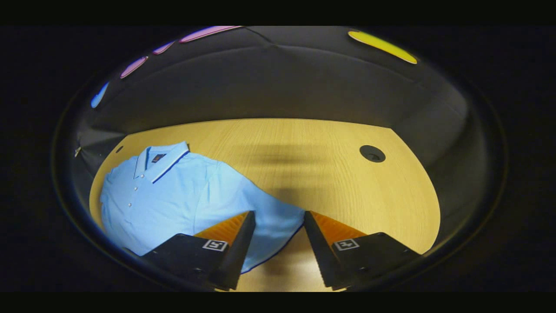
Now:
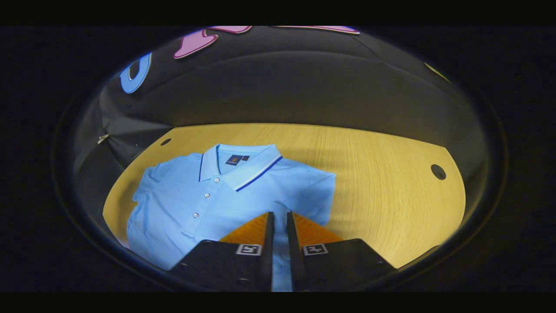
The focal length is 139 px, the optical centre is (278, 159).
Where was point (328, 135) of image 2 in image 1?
[239, 127]
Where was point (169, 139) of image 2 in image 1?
[122, 146]
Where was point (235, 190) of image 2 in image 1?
[152, 182]
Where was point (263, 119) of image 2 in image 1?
[188, 119]
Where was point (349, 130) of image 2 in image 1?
[263, 120]
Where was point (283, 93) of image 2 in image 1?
[196, 94]
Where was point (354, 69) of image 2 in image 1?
[252, 60]
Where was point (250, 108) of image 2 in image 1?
[176, 110]
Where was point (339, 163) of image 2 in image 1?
[238, 151]
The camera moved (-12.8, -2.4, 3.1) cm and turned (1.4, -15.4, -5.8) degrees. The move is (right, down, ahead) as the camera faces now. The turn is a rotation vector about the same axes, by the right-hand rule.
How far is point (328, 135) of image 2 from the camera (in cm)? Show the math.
Same point in image 1: (239, 127)
Lens distortion: too large to triangulate
Estimated depth ≈ 34.1 cm
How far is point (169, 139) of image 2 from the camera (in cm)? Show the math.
Same point in image 1: (122, 146)
Lens distortion: too large to triangulate
Estimated depth ≈ 48.3 cm
